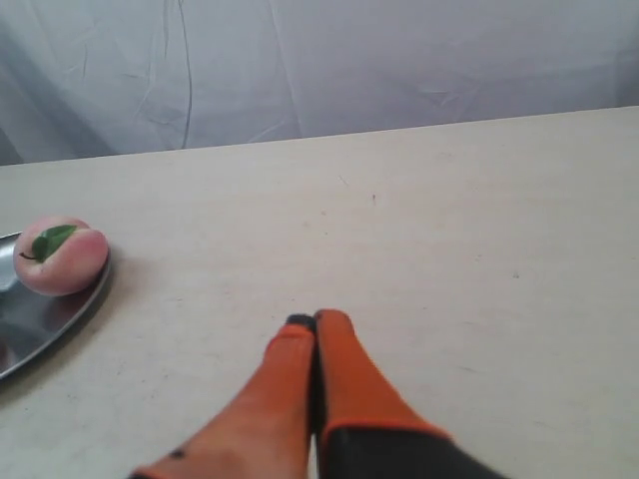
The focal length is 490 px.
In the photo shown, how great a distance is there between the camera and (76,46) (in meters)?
0.813

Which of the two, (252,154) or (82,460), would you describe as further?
(252,154)

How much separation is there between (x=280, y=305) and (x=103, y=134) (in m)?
0.652

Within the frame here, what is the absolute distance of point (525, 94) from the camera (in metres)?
0.722

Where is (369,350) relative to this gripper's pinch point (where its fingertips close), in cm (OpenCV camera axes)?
(3.8, 6.3, 23.4)

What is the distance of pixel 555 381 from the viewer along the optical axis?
0.307 metres

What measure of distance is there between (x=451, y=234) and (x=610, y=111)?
30.8 centimetres

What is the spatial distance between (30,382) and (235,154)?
39.5cm

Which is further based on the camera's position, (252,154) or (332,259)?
(252,154)

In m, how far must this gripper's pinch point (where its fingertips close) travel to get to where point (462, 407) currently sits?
0.220

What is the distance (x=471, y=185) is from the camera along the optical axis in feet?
1.688

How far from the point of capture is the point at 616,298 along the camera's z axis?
353 millimetres

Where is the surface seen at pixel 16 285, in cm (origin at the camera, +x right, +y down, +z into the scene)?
(-30.9, 6.9, 50.9)

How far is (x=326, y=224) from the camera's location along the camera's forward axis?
0.504 metres

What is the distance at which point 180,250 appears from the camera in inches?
20.16

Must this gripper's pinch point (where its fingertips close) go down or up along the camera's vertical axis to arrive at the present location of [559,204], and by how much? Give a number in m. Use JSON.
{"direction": "up", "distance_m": 0.046}

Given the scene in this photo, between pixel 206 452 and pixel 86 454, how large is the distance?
32.2 centimetres

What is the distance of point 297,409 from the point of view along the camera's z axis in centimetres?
7.6

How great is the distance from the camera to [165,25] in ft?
2.507

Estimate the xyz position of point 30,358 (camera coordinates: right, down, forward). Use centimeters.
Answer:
(-22.6, 11.0, 39.0)

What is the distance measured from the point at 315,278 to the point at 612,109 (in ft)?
1.432

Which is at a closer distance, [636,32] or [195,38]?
[636,32]

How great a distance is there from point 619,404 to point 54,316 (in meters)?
0.443

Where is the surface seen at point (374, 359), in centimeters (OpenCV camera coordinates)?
(4.0, 9.9, 34.6)

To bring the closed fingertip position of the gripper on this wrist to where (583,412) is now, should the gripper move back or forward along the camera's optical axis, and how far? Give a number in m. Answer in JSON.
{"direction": "forward", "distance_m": 0.167}

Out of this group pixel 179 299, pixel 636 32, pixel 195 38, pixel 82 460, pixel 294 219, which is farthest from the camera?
pixel 195 38

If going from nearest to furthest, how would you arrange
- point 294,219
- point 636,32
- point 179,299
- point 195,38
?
point 179,299 → point 294,219 → point 636,32 → point 195,38
